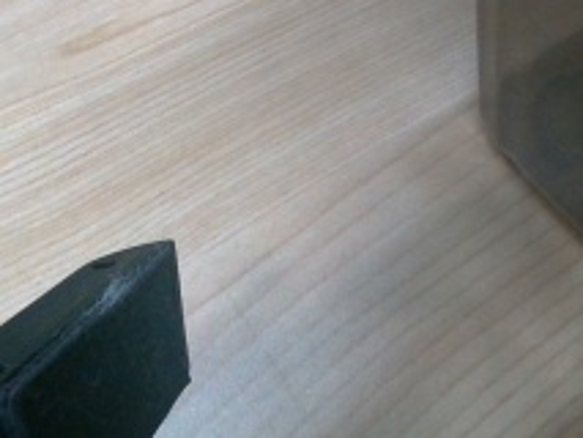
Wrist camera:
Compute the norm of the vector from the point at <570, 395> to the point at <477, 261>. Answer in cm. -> 3.9 cm
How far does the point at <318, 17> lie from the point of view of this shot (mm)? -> 198 mm
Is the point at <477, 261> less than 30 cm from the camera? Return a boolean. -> true
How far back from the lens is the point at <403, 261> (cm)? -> 14.9 cm
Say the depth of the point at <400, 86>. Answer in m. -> 0.178 m
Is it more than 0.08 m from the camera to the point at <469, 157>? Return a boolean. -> true
